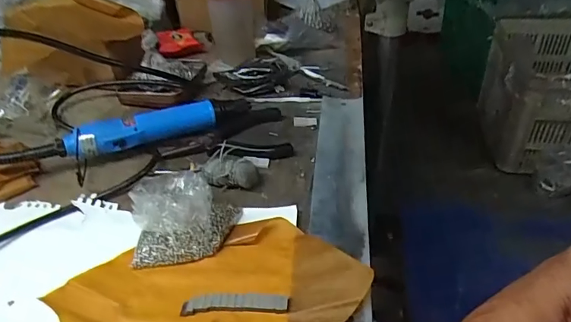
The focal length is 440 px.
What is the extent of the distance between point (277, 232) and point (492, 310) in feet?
0.58

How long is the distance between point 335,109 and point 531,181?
114.7cm

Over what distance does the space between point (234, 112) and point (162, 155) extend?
0.11 m

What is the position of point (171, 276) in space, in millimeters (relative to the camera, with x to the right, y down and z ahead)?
(-94, 95, 359)

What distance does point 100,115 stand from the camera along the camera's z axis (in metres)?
0.63

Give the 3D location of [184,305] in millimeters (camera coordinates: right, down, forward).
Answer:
(-76, 110, 332)

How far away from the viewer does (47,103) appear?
62.9cm

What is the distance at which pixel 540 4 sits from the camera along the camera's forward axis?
1807 mm

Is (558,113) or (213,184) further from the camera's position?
(558,113)

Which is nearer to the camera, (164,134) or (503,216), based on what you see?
(164,134)

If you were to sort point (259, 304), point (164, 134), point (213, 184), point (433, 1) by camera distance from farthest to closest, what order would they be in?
point (433, 1), point (164, 134), point (213, 184), point (259, 304)

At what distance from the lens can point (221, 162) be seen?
17.39 inches

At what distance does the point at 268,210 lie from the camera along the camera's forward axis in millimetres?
415

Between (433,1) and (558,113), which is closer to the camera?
(558,113)

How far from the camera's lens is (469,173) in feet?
5.05

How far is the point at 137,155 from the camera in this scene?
0.51 metres

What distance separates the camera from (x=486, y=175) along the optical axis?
154.2cm

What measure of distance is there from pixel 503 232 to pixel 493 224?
36 millimetres

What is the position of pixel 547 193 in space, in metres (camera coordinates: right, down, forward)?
(0.822, 0.101, 1.372)

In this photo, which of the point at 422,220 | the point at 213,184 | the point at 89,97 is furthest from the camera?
the point at 422,220

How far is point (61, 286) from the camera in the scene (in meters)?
0.35

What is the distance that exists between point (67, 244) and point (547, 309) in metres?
0.40

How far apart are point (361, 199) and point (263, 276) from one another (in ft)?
0.43
